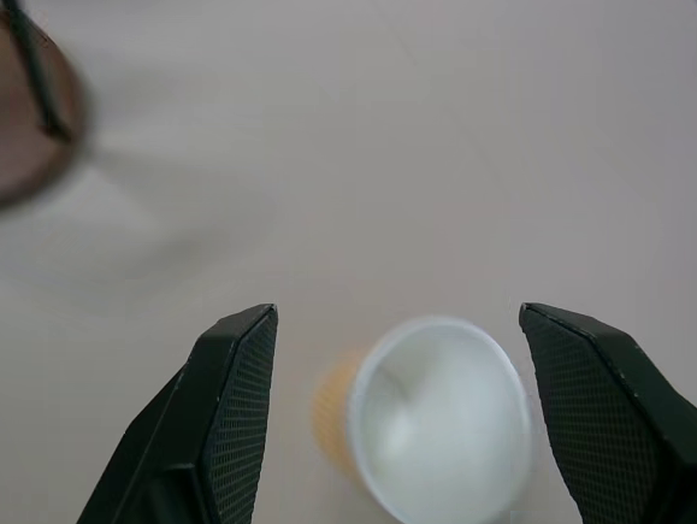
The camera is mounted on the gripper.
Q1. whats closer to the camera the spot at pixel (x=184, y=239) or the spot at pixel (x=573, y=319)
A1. the spot at pixel (x=573, y=319)

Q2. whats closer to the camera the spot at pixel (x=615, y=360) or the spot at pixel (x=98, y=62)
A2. the spot at pixel (x=615, y=360)

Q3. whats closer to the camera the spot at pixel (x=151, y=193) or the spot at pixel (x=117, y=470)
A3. the spot at pixel (x=117, y=470)

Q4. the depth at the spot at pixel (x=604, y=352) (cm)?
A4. roughly 7.4 centimetres

